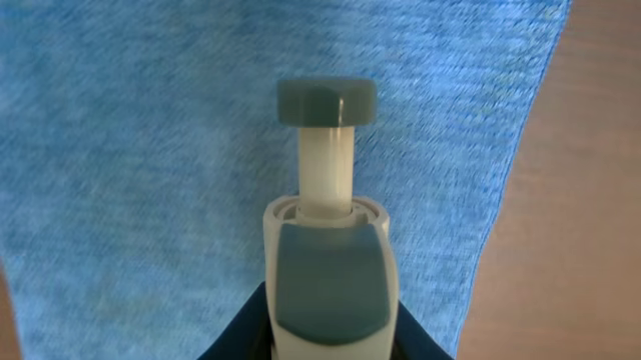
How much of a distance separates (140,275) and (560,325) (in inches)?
10.23

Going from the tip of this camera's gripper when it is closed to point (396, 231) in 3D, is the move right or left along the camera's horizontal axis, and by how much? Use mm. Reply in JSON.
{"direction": "right", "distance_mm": 46}

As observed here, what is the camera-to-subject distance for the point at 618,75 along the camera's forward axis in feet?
0.526

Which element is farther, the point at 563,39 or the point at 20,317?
the point at 20,317

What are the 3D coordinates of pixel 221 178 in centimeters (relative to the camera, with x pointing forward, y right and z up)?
(17.9, -5.1, 0.2)

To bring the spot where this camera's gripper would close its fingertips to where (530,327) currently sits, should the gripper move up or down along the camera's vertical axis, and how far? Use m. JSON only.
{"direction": "down", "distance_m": 0.056}

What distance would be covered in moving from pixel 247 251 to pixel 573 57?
0.198 metres

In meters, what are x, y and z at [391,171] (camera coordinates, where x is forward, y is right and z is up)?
(0.175, 0.042, 0.005)

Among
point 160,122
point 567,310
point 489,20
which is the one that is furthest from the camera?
point 567,310

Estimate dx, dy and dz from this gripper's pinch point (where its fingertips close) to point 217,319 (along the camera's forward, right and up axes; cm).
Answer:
(10.5, -6.0, -5.0)

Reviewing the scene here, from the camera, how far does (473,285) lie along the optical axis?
19.3cm

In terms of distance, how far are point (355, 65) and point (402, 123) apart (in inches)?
1.49

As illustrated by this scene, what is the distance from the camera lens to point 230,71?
0.537 feet

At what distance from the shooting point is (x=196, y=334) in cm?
20.4

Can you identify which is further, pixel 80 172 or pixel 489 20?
pixel 80 172

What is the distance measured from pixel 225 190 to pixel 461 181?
129 mm

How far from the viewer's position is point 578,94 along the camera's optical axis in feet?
0.535

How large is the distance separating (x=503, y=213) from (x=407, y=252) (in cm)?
5.8

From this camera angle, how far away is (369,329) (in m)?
0.058

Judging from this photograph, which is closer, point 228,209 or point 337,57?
point 337,57

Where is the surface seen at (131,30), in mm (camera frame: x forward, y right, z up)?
(160, -90, 75)

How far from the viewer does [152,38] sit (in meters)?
0.160

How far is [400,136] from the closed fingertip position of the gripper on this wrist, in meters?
0.104

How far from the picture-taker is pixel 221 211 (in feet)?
0.605

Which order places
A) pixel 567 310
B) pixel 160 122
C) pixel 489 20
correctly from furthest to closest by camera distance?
pixel 567 310 → pixel 160 122 → pixel 489 20

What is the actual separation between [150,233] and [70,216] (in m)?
0.047

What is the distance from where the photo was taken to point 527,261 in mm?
189
